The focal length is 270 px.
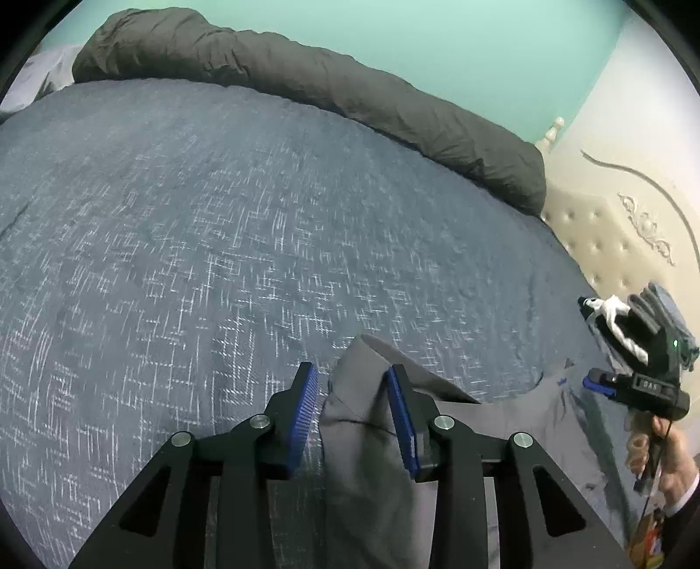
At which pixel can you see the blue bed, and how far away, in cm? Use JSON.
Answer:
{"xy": [197, 245], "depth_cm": 17.3}

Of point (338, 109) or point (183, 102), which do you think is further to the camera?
point (338, 109)

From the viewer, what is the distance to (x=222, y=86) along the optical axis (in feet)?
1.532

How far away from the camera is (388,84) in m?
0.630

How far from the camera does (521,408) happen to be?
216 millimetres

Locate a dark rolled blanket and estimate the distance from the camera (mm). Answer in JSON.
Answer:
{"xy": [332, 92], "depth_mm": 568}

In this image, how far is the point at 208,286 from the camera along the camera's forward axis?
15.7cm

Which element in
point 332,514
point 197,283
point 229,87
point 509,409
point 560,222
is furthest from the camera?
point 560,222

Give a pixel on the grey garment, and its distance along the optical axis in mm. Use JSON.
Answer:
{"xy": [363, 481], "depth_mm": 119}

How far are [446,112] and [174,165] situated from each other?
87.9 cm

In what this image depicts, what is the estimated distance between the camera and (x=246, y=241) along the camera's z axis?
0.650ft

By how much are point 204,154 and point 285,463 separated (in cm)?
32.4

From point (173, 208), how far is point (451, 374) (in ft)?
0.893

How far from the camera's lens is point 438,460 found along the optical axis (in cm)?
6.7

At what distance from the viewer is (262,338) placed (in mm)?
153

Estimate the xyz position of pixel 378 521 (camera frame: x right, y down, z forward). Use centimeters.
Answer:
(1.4, 11.5, 10.6)

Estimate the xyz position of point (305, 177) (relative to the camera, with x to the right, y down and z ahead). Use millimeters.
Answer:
(-58, -151, 308)

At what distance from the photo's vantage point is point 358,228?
0.927ft

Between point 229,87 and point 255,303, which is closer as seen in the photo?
point 255,303

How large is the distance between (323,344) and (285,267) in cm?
6.8
